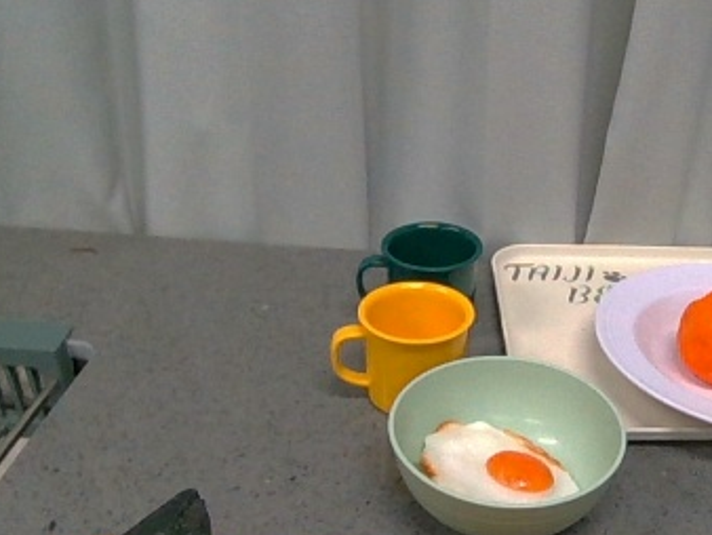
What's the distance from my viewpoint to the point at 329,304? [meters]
The camera sees the point at 329,304 at a depth of 0.704 m.
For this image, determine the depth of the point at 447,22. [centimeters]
The point at 447,22 is at a depth of 68.4 cm.
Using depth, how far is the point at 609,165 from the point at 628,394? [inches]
From the point at 609,165 to the point at 628,394 it is 8.6 in.
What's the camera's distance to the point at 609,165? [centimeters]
The estimated depth of the point at 609,165 from the camera is 70.3 cm.
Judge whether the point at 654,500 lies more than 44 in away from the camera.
no
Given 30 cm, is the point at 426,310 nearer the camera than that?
no
